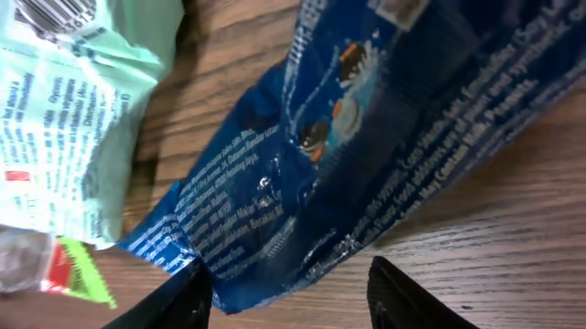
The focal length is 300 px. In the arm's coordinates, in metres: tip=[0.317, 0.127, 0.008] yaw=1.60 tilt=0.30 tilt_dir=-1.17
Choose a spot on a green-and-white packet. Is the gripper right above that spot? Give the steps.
Green-and-white packet: pixel (88, 48)
Going straight down, the gripper lands at: (304, 230)
Gap right in the picture ≈ -0.047 m
Gap up in the picture ≈ 0.066 m
Picture right, in the arm's axes = (cos(yaw), sin(yaw)) = (cos(1.60), sin(1.60)) = (-0.029, 1.000)
Picture up, in the arm's axes = (-sin(yaw), cos(yaw)) = (-1.000, -0.029)
Move = gap right × picture right + gap up × picture up = -0.047 × (-0.029, 1.000) + 0.066 × (-1.000, -0.029) = (-0.065, -0.049) m
Goal = tip + move = (0.317, 0.127) + (-0.065, -0.049) = (0.252, 0.078) m
Length of the move = √((-0.065)² + (-0.049)²) = 0.081 m
Lined up (within 0.02 m)? 0.081 ≥ 0.02, so no
